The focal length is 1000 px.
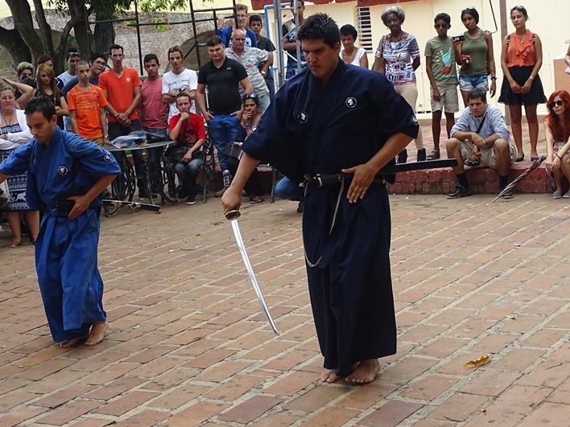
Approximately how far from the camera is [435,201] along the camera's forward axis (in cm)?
1095

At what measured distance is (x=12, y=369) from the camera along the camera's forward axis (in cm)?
629

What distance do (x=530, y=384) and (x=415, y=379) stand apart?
0.61 meters

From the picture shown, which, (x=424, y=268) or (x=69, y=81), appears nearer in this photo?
(x=424, y=268)

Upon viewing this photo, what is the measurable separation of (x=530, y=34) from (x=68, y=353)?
279 inches

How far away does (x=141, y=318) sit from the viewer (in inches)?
283

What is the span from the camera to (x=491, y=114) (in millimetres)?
10774

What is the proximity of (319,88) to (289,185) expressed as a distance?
39.2 inches

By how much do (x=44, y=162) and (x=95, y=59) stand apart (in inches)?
252

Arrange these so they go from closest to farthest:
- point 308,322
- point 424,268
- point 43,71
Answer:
1. point 308,322
2. point 424,268
3. point 43,71

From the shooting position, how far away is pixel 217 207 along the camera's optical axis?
38.9 ft

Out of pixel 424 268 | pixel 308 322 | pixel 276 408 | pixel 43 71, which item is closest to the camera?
pixel 276 408

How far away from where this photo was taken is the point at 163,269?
8.79m

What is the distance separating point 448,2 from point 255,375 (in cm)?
1674

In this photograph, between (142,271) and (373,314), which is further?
(142,271)

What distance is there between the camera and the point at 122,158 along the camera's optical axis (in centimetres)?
1223

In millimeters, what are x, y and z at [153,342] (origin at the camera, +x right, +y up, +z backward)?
(-864, -851, -6536)

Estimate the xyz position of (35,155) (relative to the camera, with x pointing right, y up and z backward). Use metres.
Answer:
(-1.68, 0.39, -6.63)

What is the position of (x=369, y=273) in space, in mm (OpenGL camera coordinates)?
(447, -318, -5287)

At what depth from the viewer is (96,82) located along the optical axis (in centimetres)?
1286

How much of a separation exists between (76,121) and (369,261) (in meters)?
7.15

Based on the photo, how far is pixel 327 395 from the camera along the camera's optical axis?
17.3 feet
